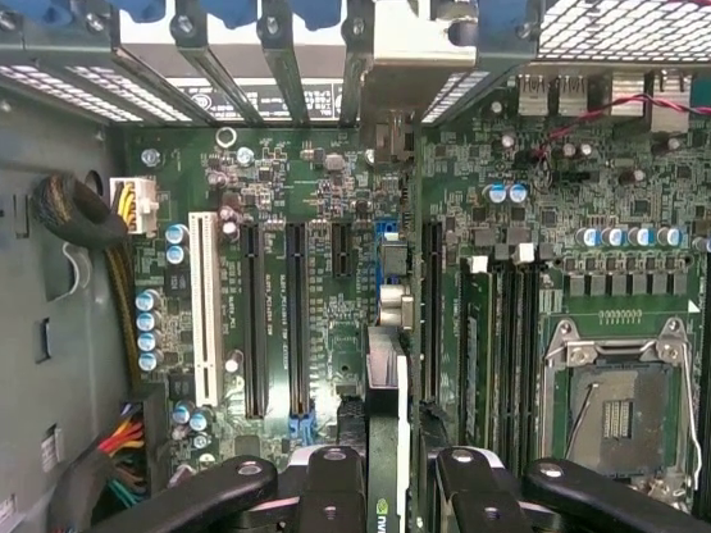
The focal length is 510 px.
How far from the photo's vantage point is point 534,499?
93mm

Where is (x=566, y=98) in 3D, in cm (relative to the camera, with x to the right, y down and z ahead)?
(9.2, -7.3, 21.6)

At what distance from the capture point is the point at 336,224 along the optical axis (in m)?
0.23

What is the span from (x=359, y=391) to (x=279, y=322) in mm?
50

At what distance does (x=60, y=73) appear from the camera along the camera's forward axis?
0.447 ft

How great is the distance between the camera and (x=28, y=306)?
166 millimetres

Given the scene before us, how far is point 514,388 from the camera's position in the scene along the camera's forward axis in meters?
0.24

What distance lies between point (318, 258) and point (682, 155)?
182 millimetres

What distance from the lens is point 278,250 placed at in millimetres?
233

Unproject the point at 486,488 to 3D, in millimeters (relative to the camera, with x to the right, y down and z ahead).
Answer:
(24, 41, 92)

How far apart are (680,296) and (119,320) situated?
0.880ft

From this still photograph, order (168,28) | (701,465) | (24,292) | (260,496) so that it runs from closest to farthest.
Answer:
1. (260,496)
2. (168,28)
3. (24,292)
4. (701,465)

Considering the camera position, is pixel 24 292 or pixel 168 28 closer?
pixel 168 28

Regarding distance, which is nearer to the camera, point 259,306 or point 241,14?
point 241,14

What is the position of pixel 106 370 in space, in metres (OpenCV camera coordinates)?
(-0.107, 0.045, 0.219)

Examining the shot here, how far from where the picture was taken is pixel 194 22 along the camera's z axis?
11.7 cm

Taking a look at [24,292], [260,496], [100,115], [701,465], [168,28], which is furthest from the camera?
[701,465]

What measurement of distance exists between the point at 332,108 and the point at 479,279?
94 millimetres

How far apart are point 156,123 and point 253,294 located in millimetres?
85

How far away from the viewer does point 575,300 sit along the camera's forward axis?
0.24 meters

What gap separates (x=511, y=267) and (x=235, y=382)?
0.14 m

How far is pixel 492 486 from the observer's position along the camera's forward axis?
9.4 cm

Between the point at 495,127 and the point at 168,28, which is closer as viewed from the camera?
the point at 168,28
